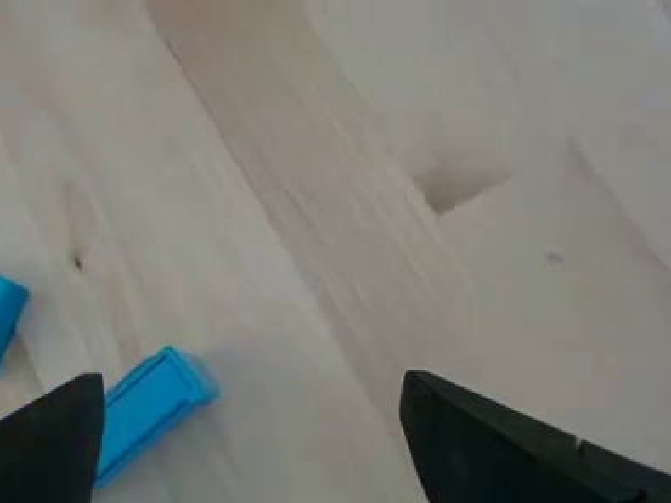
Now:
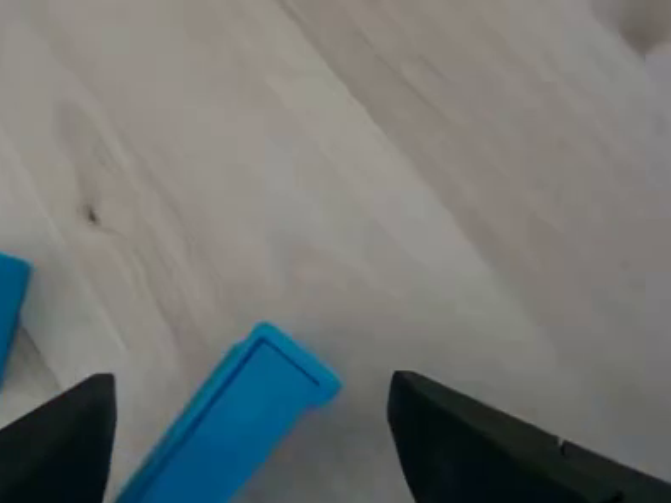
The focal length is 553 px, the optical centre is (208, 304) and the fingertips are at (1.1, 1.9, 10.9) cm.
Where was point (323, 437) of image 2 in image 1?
[208, 427]
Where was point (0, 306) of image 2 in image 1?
[4, 318]
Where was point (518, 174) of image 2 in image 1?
[355, 273]
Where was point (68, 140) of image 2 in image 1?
[67, 206]
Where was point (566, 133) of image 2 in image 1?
[387, 254]
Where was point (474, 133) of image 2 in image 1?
[332, 243]
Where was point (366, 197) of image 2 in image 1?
[259, 272]
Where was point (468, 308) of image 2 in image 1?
[311, 351]
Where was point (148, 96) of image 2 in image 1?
[127, 184]
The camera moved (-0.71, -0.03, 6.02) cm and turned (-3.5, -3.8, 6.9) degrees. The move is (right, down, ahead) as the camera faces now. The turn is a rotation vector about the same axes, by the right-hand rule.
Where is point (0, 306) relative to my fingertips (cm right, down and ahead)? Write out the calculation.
In image 1: (4, 318)
Lens distortion: small
Corrected for the turn = (4, 318) rotated by (3.5, 3.8, -6.9) degrees = (46, 306)
Parallax in x = 46 - 0 = 46 px
Pixels from centre = 46 - 208 = -162 px
Depth = (focal length × move right - pixels from centre × move ahead) / parallax = (553 × (-0.71) - (-162) × 6.02) / 46 = (-392.63 - (-975.24)) / 46 = 582.61 / 46 = 12.7 cm
Right of the camera = (x - centre x) × depth / focal length = (0 - 208) × 12.7 / 553 = -4.8 cm
Down from the camera = (y - centre y) × depth / focal length = (306 - 304) × 12.7 / 553 = 0.0 cm
Offset = (right, down, depth) - fingertips = (-4.8, 0.0, 12.7) - (1.1, 1.9, 10.9) = (-5.9, -1.9, 1.8) cm
Would closing now pinch that exact spot? no
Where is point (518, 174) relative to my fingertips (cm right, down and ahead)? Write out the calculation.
In image 1: (355, 273)
Lens distortion: small
Corrected for the turn = (355, 273) rotated by (3.5, 3.8, -6.9) degrees = (389, 218)
Parallax in x = 389 - 518 = -129 px
Pixels from centre = 389 - 208 = 181 px
Depth = (focal length × move right - pixels from centre × move ahead) / parallax = (553 × (-0.71) - 181 × 6.02) / (-129) = (-392.63 - 1089.62) / (-129) = -1482.25 / (-129) = 11.5 cm
Right of the camera = (x - centre x) × depth / focal length = (518 - 208) × 11.5 / 553 = 6.4 cm
Down from the camera = (y - centre y) × depth / focal length = (174 - 304) × 11.5 / 553 = -2.7 cm
Offset = (right, down, depth) - fingertips = (6.4, -2.7, 11.5) - (1.1, 1.9, 10.9) = (5.3, -4.6, 0.6) cm
Would closing now pinch that exact spot? no
